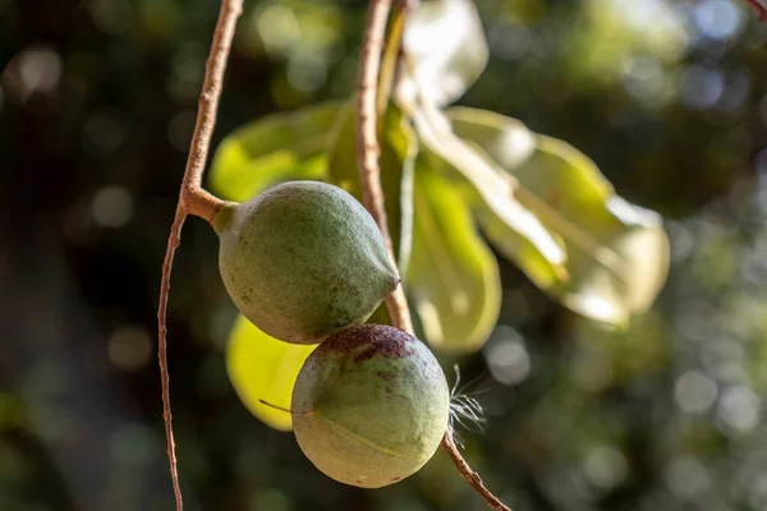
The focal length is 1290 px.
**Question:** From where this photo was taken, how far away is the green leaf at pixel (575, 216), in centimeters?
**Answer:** 37.2

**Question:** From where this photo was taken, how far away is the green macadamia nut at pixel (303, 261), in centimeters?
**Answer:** 20.2

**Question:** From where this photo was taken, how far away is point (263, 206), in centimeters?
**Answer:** 20.8

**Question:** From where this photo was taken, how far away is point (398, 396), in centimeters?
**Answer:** 19.6

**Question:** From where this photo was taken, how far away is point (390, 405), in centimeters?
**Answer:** 19.5

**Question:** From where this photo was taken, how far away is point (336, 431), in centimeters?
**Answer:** 19.5

